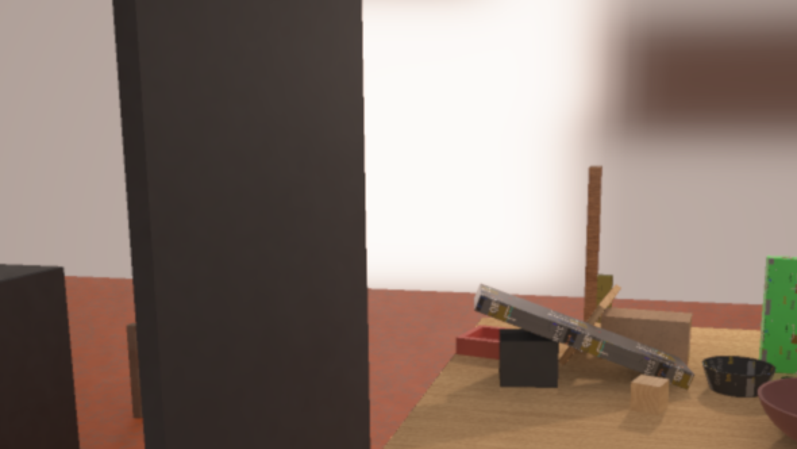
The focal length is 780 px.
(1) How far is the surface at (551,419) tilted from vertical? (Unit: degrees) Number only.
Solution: 90
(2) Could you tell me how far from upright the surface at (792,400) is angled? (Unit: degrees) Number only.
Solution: 38
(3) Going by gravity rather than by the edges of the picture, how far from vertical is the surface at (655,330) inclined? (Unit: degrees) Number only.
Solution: 0
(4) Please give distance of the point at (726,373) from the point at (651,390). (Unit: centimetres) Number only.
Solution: 10.1
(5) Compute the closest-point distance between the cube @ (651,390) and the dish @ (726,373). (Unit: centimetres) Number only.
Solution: 6.9
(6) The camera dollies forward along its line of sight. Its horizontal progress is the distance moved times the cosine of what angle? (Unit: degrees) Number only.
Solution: 6
